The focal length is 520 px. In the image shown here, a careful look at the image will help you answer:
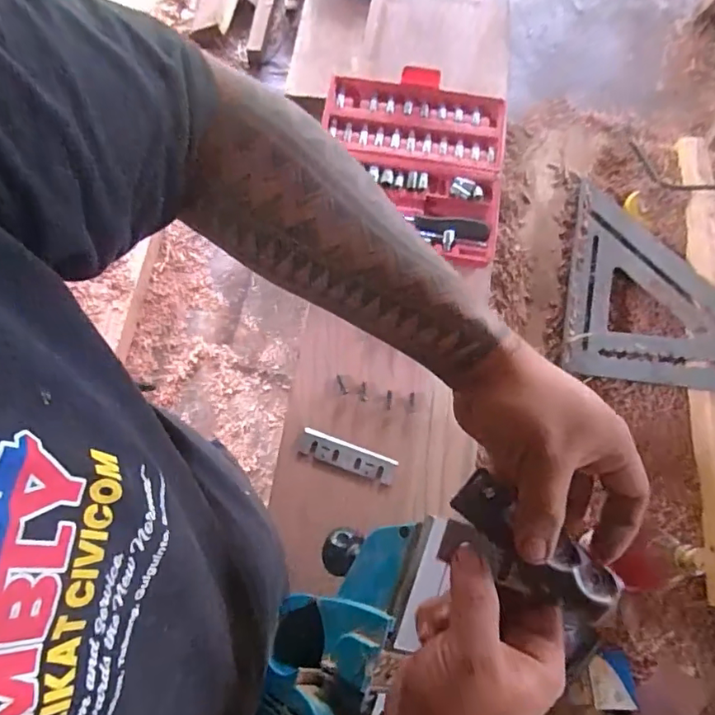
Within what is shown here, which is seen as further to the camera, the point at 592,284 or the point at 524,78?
the point at 524,78

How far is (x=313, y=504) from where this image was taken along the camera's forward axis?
55.5 centimetres

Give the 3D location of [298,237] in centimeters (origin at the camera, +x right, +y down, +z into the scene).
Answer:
(-3.8, -7.3, 32.8)

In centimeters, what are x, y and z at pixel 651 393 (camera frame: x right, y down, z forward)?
(38.7, 5.2, 71.7)

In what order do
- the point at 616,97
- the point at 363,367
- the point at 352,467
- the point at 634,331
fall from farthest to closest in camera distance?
the point at 616,97, the point at 634,331, the point at 363,367, the point at 352,467

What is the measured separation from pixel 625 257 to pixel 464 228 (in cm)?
26.2

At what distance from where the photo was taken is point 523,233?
0.80m

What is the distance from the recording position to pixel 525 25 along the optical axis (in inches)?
78.65

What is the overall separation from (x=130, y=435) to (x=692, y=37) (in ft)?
8.69

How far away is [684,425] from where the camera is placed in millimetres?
684

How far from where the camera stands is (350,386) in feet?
1.99

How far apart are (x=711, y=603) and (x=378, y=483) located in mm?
414

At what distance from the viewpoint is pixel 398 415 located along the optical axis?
0.59 m

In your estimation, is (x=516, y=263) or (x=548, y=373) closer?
(x=548, y=373)

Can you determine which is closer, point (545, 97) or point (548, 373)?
point (548, 373)

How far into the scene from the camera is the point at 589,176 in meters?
0.84

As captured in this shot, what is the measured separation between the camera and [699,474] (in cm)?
65.6

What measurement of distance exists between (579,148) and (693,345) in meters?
0.36

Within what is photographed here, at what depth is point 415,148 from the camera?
0.71 metres

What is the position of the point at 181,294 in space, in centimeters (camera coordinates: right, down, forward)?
(-54.9, -18.8, 159.4)

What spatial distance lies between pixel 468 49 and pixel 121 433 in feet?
2.81

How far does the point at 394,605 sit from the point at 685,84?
96.95 inches

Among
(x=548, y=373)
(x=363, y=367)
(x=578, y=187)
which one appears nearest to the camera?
(x=548, y=373)
